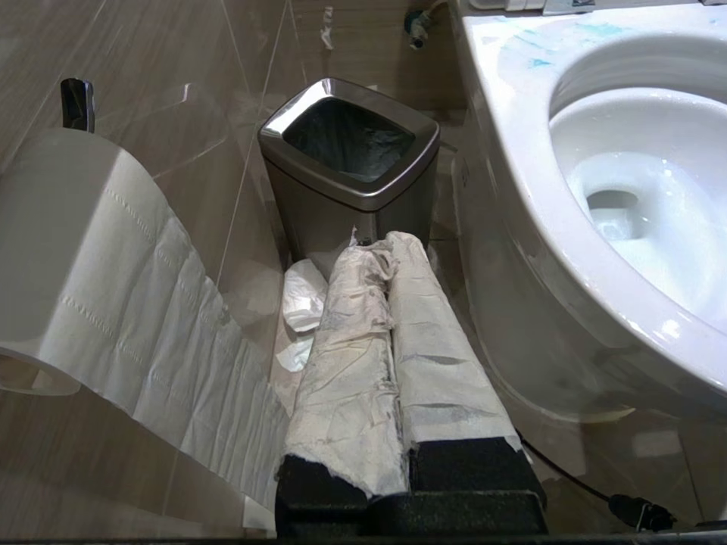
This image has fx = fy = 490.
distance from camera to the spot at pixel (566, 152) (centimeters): 59.7
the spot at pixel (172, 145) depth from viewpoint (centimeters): 44.7
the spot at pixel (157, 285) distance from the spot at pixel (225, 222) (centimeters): 36.4
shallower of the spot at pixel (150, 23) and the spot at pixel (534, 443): spot at pixel (150, 23)
